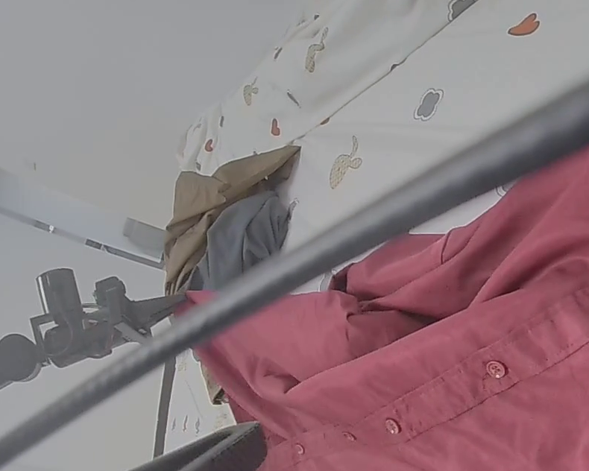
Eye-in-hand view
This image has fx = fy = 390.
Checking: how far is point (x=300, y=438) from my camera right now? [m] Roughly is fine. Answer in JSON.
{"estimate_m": 0.37}
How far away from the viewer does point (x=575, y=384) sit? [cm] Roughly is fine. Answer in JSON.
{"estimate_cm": 16}
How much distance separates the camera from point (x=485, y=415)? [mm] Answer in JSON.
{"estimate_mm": 200}
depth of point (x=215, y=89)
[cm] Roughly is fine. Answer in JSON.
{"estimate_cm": 143}
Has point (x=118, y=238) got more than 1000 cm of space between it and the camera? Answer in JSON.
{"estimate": false}
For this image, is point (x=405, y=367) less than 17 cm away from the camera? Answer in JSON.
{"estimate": false}
